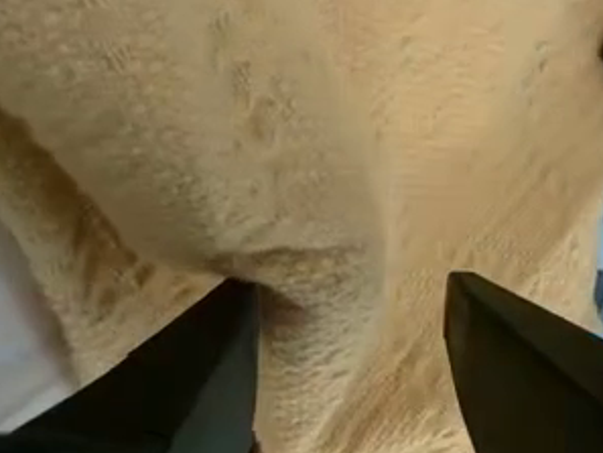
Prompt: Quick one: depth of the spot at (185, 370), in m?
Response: 0.070 meters.

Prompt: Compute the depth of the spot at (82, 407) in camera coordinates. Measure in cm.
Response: 6.2 centimeters.

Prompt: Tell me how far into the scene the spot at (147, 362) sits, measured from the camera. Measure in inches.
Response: 2.8 inches.

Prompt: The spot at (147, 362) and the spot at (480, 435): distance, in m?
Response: 0.048 meters.

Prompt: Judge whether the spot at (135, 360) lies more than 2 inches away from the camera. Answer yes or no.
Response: Yes.

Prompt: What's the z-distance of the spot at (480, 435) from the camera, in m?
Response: 0.092 meters.

